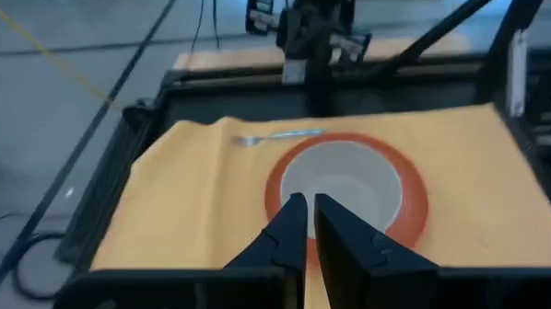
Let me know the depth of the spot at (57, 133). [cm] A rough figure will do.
about 216 cm
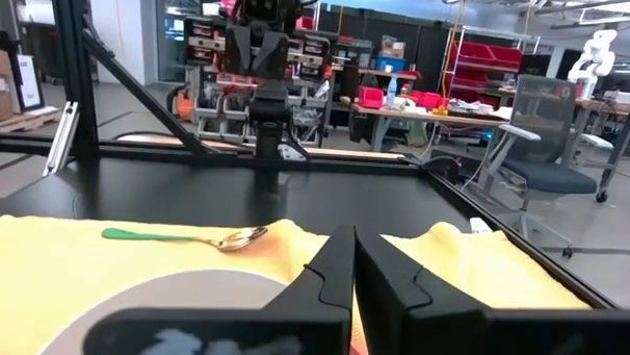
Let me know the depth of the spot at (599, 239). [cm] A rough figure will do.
about 228 cm
